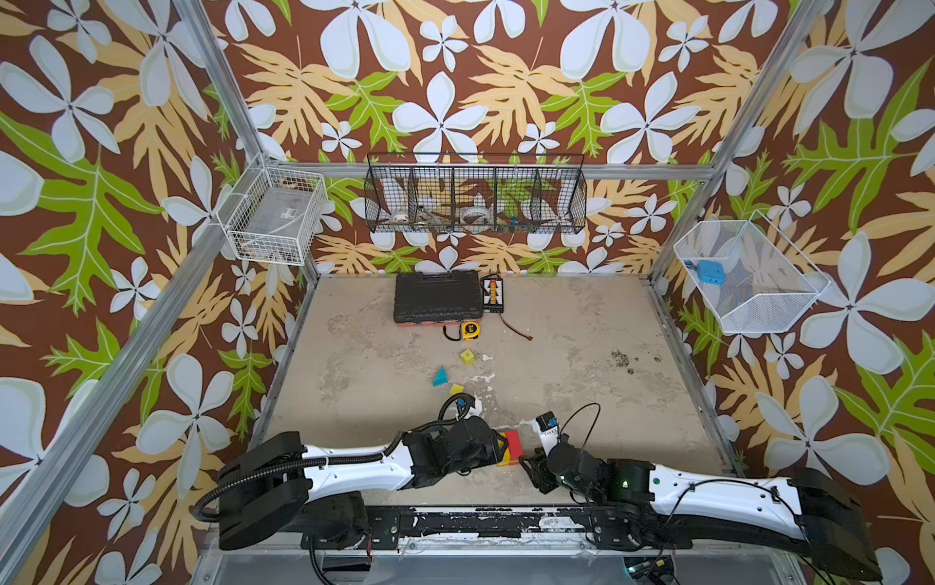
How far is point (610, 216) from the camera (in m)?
1.08
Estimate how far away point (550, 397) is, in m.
0.95
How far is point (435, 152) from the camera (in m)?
0.93
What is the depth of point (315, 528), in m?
0.57
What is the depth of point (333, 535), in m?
0.62
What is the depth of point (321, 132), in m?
0.89
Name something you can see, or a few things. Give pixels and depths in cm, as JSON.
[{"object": "olive small cube block", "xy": [468, 357], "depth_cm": 99.5}, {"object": "red cable piece", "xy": [510, 327], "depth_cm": 109.3}, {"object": "black base rail", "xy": [620, 527], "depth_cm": 75.7}, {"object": "teal triangle block", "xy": [441, 378], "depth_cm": 98.1}, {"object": "yellow tape measure", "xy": [471, 329], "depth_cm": 105.9}, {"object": "black tool case", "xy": [439, 297], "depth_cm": 113.7}]
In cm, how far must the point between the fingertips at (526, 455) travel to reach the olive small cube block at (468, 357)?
30.3
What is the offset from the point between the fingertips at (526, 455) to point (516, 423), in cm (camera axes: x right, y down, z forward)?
-0.7, -4.1, 9.9
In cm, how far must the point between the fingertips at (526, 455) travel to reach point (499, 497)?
11.1
